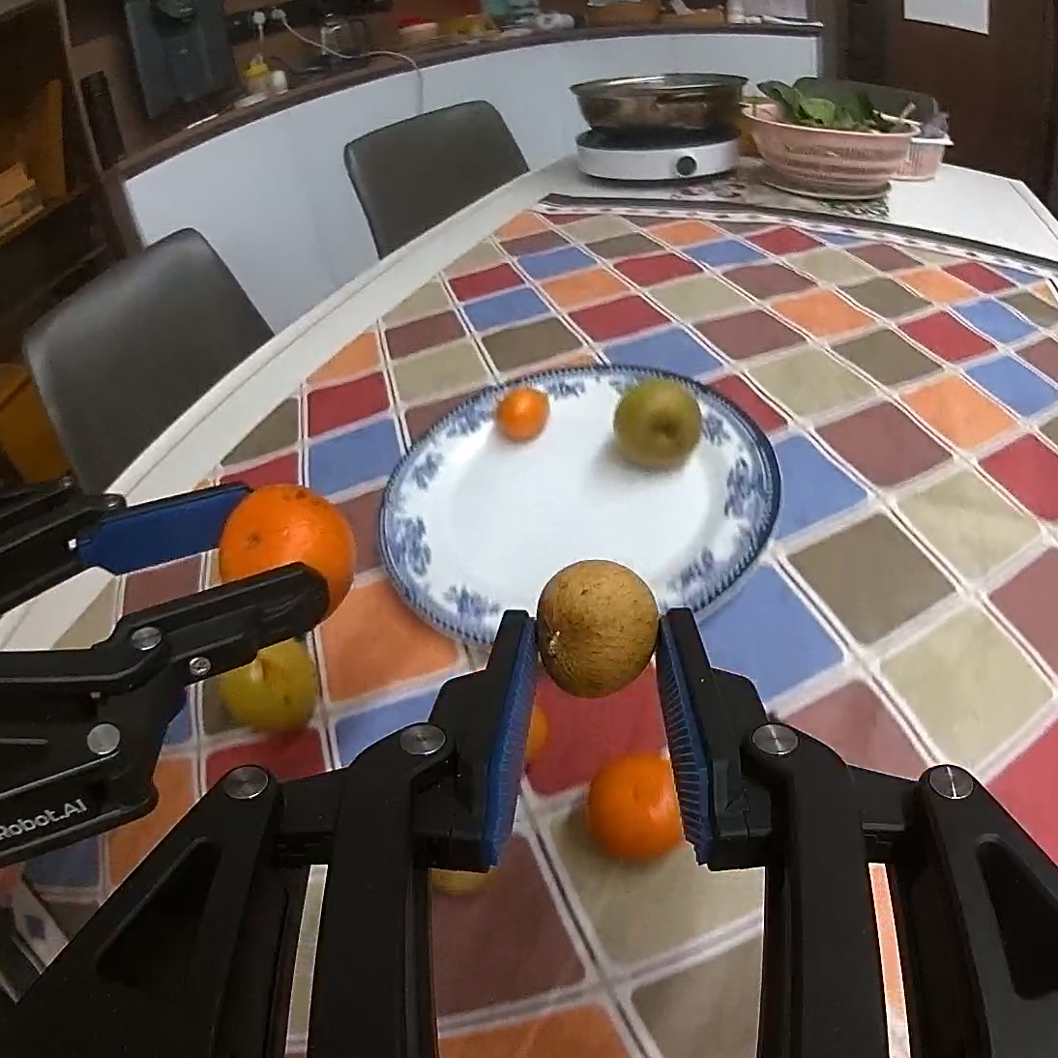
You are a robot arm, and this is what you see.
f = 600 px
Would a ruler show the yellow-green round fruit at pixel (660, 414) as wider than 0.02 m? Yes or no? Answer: Yes
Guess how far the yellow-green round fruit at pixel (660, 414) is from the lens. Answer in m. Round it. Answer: 0.31
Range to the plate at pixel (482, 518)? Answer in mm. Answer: 322
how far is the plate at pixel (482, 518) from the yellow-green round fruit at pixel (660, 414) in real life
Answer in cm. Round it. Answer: 11
